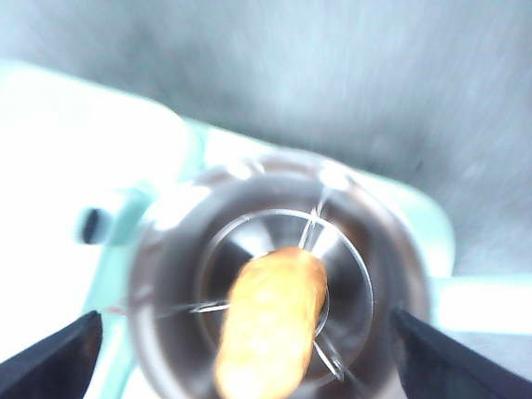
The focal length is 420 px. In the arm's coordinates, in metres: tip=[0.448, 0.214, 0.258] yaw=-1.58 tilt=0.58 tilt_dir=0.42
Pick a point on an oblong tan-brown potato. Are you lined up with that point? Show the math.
Oblong tan-brown potato: pixel (278, 293)
Spot straight below the gripper: (287, 310)
Error right in the picture: about -0.006 m
Error up in the picture: about 0.008 m
Picture right, in the arm's axes = (cos(yaw), sin(yaw)) = (cos(-1.58), sin(-1.58)) = (-0.009, -1.000)
Picture up, in the arm's axes = (-sin(yaw), cos(yaw)) = (1.000, -0.009)
Move = error right * picture right + error up * picture up = -0.006 * (-0.009, -1.000) + 0.008 * (1.000, -0.009) = (0.008, 0.006) m
Target = tip + move = (0.448, 0.214) + (0.008, 0.006) = (0.456, 0.220) m
Length of the move = sqrt(0.008^2 + 0.006^2) = 0.010 m
Lined up (within 0.02 m)? 0.010 < 0.02, so yes
